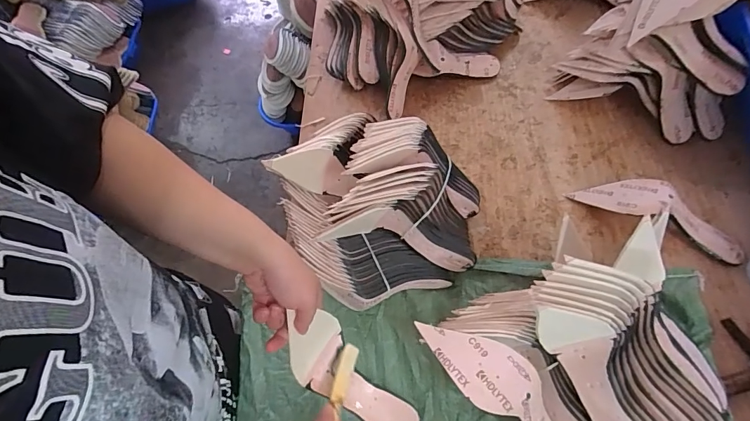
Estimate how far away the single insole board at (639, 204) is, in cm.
64.3
